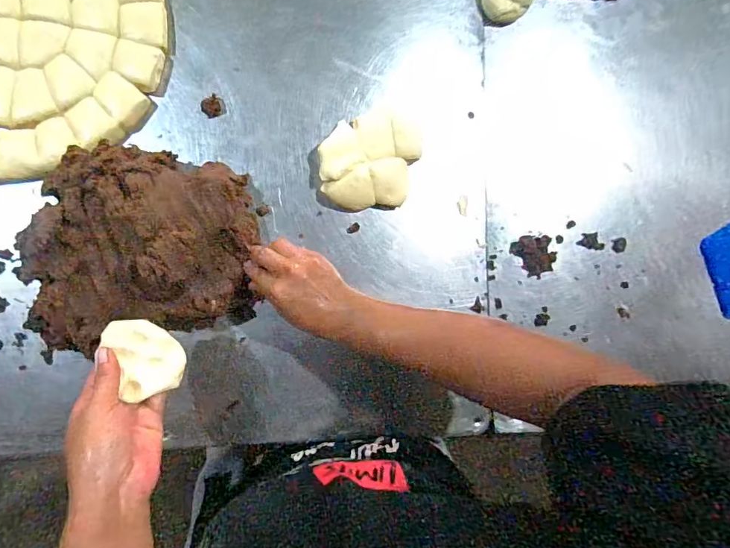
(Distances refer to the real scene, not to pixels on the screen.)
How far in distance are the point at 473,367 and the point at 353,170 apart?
0.253m

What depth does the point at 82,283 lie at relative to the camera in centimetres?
43.9

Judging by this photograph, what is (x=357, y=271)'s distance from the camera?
554mm

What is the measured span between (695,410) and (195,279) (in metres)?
0.428

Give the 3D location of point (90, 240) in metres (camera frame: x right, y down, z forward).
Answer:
(-0.289, -0.035, 0.429)

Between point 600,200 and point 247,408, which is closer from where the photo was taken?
point 247,408

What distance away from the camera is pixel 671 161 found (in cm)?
64.2

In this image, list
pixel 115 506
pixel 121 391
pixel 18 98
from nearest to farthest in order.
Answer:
pixel 115 506 → pixel 121 391 → pixel 18 98

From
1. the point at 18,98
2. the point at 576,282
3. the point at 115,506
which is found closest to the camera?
the point at 115,506

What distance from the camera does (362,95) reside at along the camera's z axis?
0.549 metres

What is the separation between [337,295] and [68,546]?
30.7cm

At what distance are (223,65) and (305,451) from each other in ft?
1.547

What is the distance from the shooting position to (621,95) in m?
0.625

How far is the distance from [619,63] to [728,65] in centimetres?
15.8

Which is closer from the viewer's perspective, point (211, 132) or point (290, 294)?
point (290, 294)

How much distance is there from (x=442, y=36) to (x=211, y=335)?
480 mm

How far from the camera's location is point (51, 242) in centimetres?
42.6

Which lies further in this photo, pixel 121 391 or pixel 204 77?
pixel 204 77

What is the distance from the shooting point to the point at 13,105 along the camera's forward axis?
452 mm

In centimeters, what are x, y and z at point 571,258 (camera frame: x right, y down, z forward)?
(26.1, -2.2, 61.8)

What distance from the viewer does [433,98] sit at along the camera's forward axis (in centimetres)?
57.8

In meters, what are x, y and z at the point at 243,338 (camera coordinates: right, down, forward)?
(-0.153, 0.080, 0.537)

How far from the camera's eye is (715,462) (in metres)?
0.327
